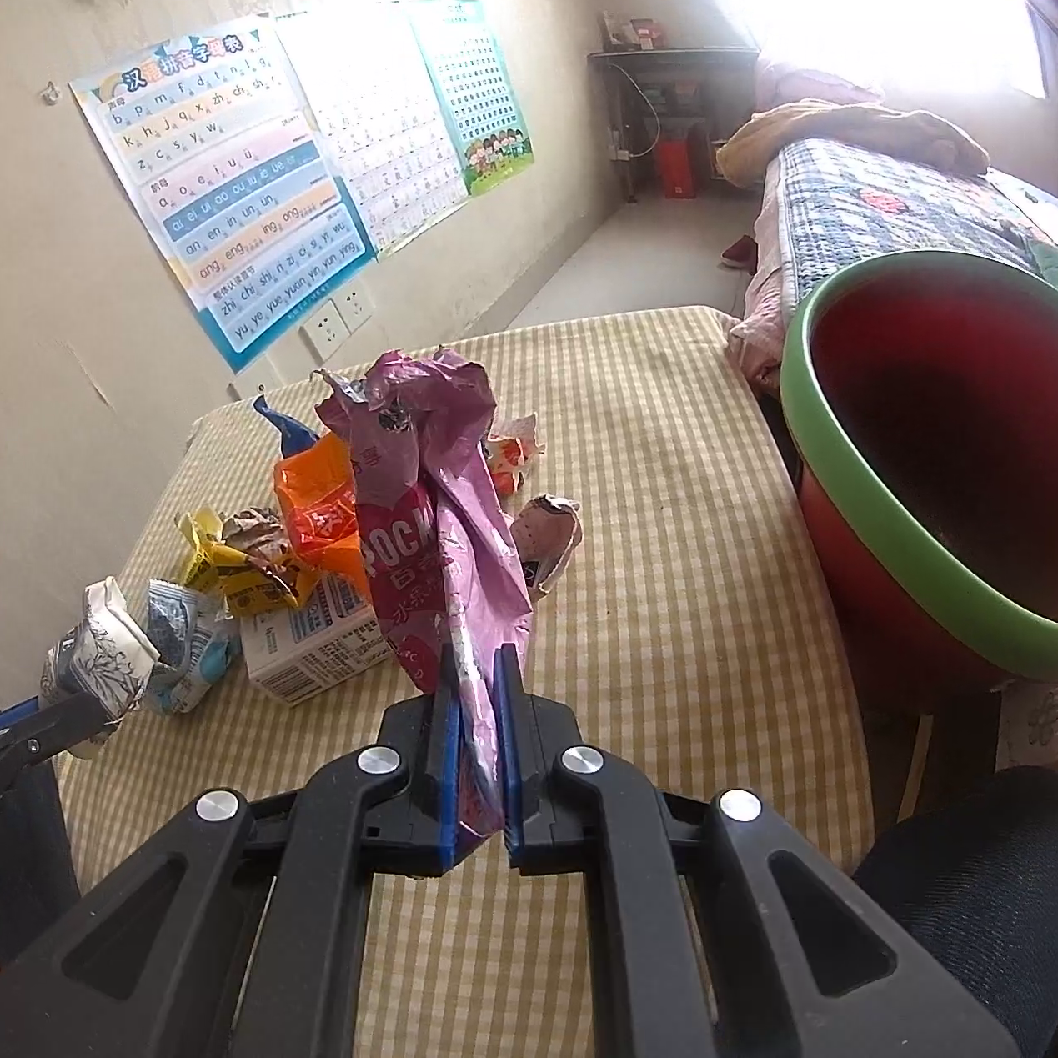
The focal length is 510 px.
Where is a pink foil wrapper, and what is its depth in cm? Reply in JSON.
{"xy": [437, 544], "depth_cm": 12.7}
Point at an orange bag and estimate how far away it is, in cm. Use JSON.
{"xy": [312, 483], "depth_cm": 25.7}
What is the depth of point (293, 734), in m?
0.255
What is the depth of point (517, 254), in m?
1.307
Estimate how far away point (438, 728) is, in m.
0.087
